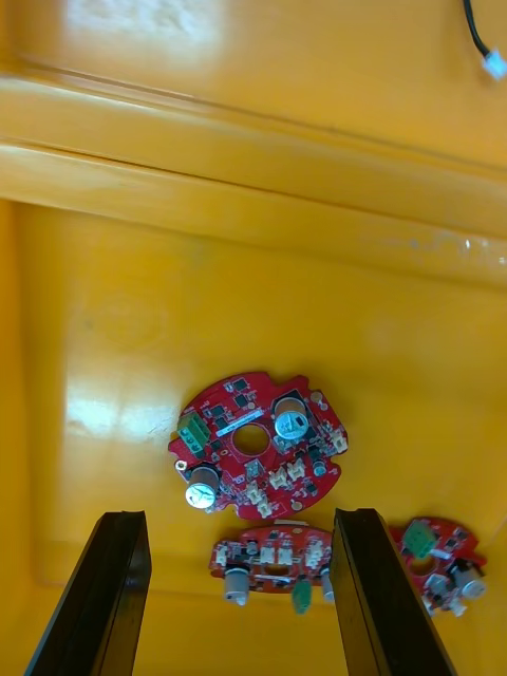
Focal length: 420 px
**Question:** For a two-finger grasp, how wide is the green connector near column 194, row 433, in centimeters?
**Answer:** 1.4

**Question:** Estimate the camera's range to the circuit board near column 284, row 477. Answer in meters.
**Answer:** 0.219

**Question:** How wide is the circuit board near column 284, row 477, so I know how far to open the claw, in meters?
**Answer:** 0.073

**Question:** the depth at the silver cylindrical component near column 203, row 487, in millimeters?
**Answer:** 216

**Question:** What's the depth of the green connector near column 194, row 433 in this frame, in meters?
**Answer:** 0.210

